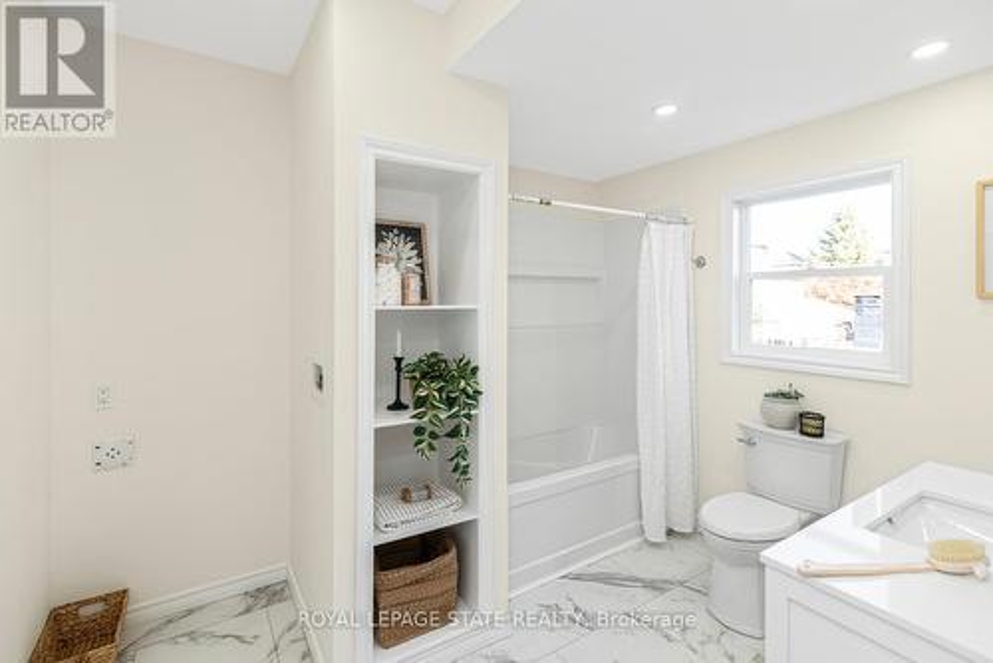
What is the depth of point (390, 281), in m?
1.801
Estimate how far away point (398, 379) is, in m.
1.926
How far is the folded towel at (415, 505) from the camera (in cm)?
184.6
